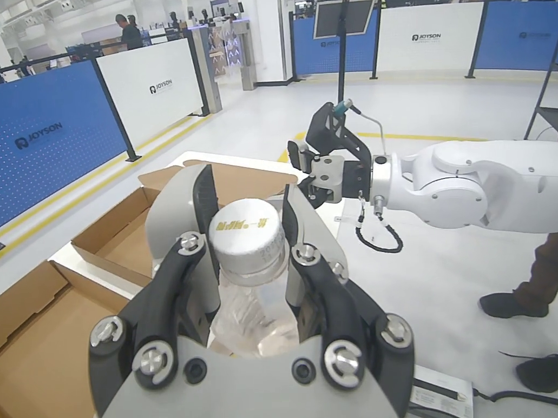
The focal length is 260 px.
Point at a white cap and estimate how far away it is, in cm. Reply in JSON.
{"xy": [245, 233], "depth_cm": 11.5}
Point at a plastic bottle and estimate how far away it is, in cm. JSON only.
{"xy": [253, 322], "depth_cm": 41.4}
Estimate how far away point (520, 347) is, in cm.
87.1
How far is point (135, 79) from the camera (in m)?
2.684
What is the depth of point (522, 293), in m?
0.915
